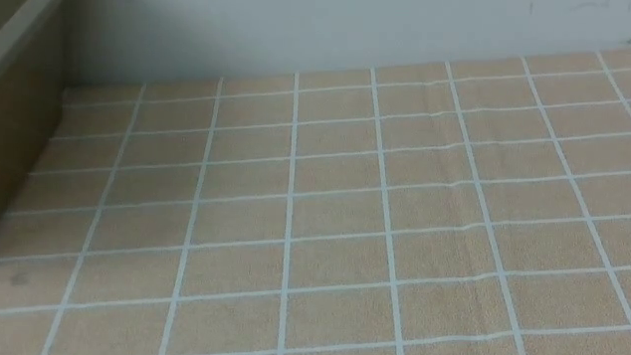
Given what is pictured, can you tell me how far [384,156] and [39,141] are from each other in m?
0.190

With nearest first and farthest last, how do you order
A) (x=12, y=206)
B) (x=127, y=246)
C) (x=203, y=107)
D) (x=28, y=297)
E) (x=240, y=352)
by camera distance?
1. (x=240, y=352)
2. (x=28, y=297)
3. (x=127, y=246)
4. (x=12, y=206)
5. (x=203, y=107)

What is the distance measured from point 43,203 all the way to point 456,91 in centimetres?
24.7

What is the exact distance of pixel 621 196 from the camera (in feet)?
1.436

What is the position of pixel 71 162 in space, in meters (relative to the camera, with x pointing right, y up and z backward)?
(-0.134, 0.007, -0.513)

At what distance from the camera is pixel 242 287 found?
15.79 inches

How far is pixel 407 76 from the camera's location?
1.905ft

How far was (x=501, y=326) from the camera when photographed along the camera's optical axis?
0.362m

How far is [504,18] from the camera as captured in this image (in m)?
0.579

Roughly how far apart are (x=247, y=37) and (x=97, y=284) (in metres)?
0.229

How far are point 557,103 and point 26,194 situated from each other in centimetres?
30.1

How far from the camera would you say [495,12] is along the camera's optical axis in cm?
57.6

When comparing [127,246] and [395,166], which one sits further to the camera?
[395,166]

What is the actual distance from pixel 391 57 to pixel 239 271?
0.766 feet

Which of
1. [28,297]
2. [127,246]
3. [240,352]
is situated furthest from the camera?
[127,246]

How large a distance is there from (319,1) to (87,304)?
0.261 m

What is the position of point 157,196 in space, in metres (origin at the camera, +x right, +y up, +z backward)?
(-0.081, -0.010, -0.475)

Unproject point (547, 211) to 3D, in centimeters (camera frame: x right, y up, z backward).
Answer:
(11.3, -1.6, -43.3)

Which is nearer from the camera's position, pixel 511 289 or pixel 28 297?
pixel 511 289

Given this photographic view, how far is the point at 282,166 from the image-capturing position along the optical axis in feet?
1.615

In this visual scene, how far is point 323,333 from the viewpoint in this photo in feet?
1.209

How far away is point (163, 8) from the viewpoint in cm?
57.9

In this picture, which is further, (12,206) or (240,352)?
(12,206)
